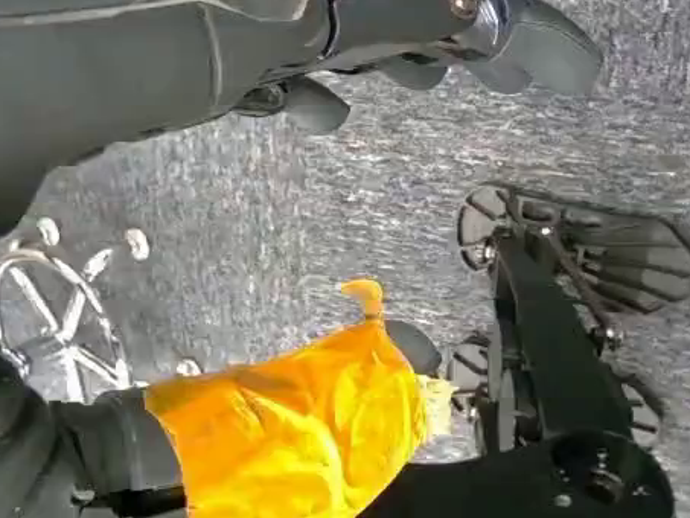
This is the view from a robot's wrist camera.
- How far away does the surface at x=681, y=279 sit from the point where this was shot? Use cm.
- roughly 57.1 centimetres
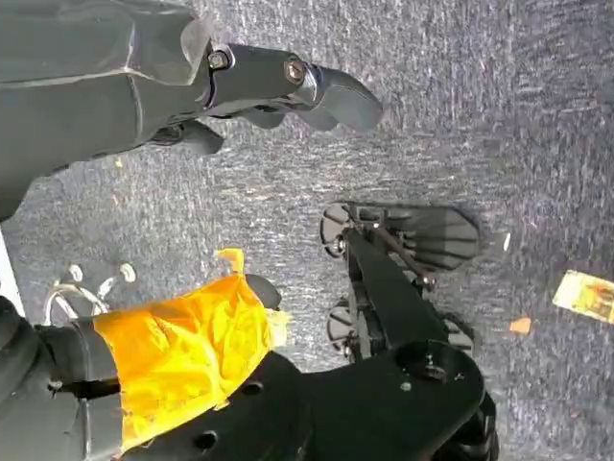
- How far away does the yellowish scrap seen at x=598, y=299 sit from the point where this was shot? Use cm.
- roughly 56.1 centimetres
